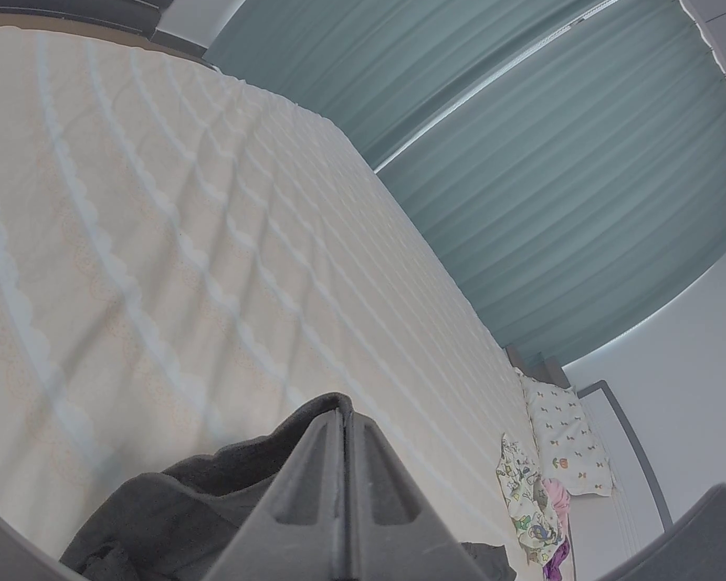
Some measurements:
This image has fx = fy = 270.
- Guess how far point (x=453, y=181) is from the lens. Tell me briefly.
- The depth is 1.42 metres.
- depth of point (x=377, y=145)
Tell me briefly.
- Approximately 1.43 metres.
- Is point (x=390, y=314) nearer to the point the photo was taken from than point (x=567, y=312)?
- yes
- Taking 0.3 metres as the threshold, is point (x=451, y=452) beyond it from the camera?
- yes
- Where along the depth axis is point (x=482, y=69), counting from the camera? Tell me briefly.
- 1.12 metres from the camera.
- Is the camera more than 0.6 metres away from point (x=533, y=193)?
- yes
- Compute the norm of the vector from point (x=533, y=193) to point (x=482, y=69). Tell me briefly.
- approx 0.72 metres
